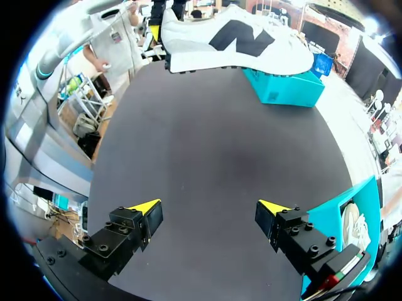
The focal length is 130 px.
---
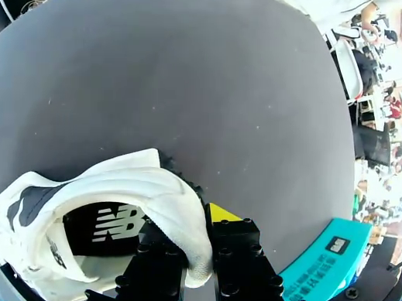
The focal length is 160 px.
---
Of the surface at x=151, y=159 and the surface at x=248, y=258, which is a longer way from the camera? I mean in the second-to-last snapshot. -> surface at x=151, y=159
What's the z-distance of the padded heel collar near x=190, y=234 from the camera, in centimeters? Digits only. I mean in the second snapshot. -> 7.8
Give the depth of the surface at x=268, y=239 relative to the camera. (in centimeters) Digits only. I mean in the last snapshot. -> 23.1
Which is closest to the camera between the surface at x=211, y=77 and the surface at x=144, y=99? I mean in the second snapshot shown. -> surface at x=144, y=99
